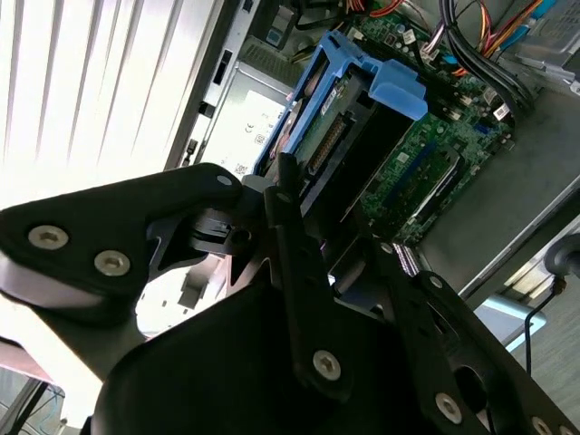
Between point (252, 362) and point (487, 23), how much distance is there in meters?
0.381

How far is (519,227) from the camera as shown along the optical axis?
35.9 cm

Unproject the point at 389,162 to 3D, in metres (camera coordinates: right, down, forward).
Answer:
(0.132, -0.070, 0.473)

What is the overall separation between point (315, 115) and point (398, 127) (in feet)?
0.154

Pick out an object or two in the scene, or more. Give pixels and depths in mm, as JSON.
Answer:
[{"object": "disk", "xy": [348, 126], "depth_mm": 129}]

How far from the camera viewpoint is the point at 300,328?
70mm

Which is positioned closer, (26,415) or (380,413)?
(380,413)

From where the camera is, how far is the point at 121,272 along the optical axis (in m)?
0.068

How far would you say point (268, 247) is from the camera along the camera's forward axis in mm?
97

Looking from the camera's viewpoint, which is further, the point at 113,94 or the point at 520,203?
the point at 113,94

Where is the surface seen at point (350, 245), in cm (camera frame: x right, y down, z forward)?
(2.2, 1.1, 13.1)

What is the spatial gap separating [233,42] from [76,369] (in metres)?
0.253

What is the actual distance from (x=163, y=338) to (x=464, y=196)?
1.627 ft

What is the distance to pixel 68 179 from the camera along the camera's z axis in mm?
513

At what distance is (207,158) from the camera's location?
321mm

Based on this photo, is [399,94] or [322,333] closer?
[322,333]

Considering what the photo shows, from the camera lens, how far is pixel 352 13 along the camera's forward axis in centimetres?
36.3

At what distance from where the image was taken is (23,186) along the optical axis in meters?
0.519
